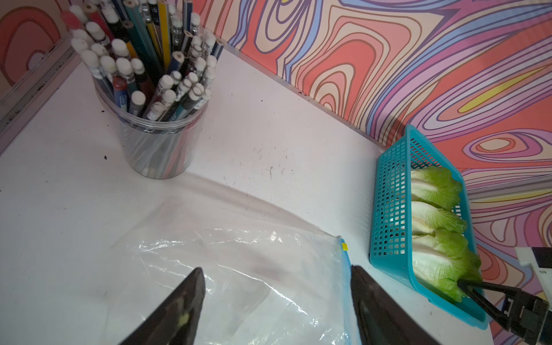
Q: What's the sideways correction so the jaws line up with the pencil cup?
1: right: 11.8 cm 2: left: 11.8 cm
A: 2
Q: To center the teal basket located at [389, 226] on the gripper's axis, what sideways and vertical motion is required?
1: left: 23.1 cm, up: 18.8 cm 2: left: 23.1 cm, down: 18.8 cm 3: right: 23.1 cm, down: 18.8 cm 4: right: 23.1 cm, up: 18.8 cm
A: 3
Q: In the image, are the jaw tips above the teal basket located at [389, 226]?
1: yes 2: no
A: 2
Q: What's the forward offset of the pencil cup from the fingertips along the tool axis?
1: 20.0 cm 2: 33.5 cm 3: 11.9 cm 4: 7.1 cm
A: 3
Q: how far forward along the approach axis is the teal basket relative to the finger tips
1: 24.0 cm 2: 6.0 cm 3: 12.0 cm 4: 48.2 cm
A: 1
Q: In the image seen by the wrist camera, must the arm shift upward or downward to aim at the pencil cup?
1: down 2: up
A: 2
